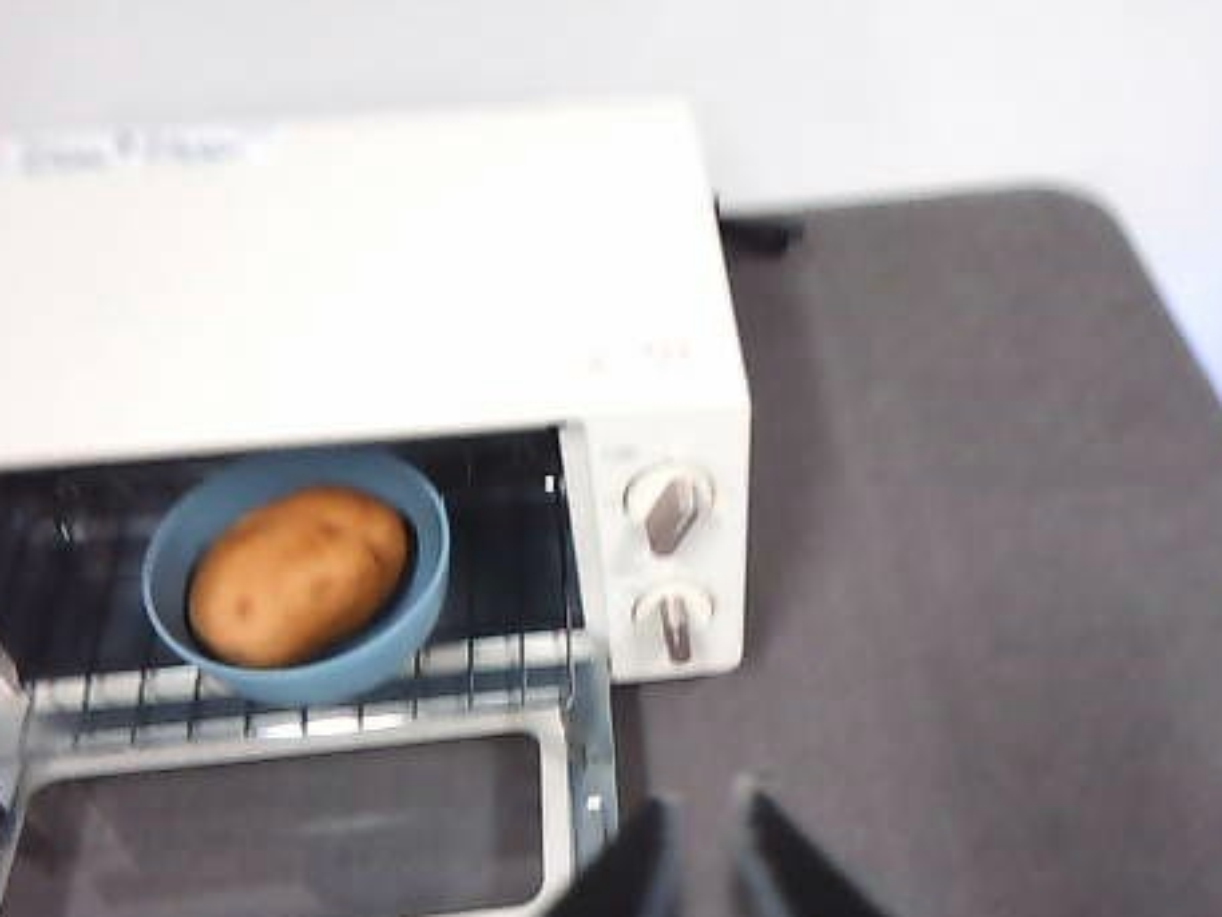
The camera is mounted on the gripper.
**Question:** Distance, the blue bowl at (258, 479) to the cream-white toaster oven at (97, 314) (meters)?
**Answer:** 0.087

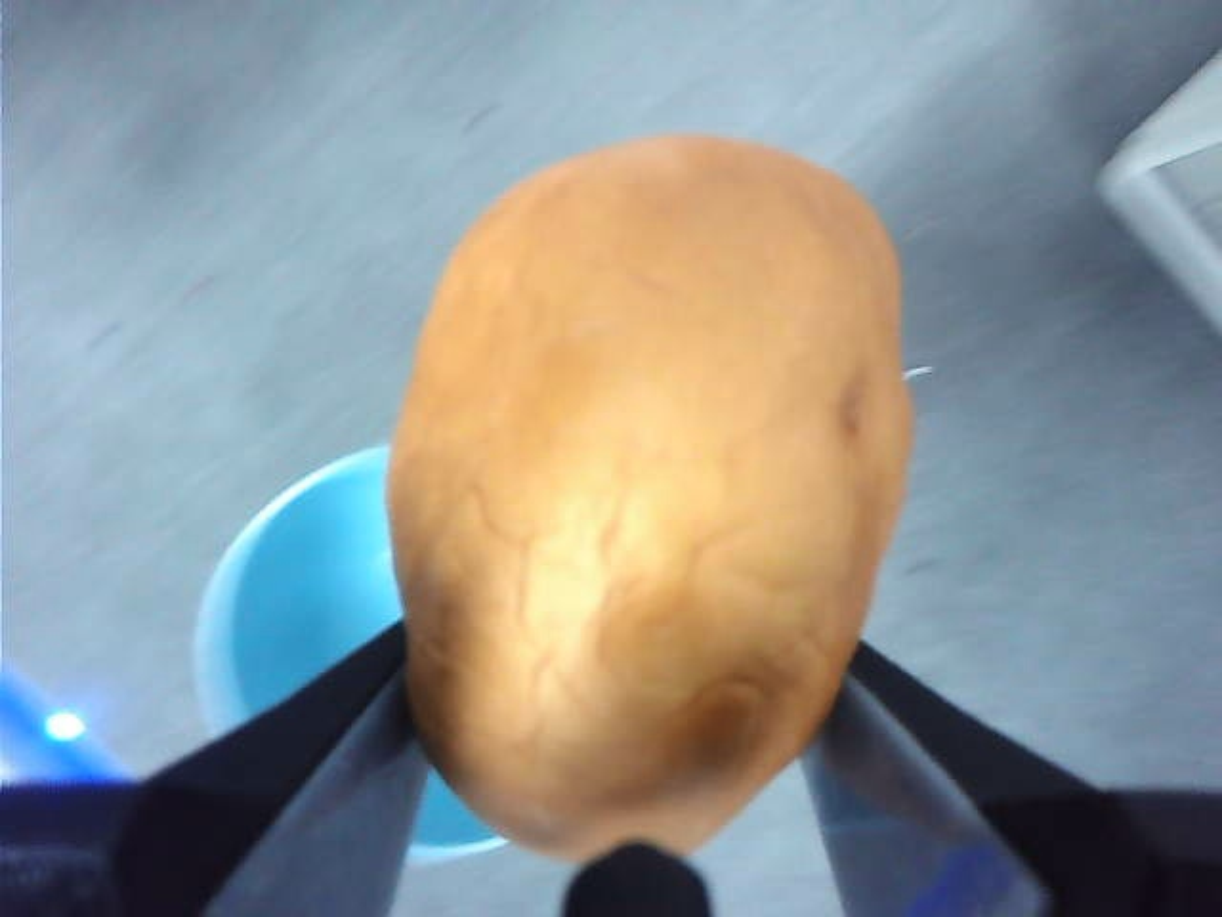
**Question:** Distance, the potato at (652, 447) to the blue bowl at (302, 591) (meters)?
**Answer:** 0.206

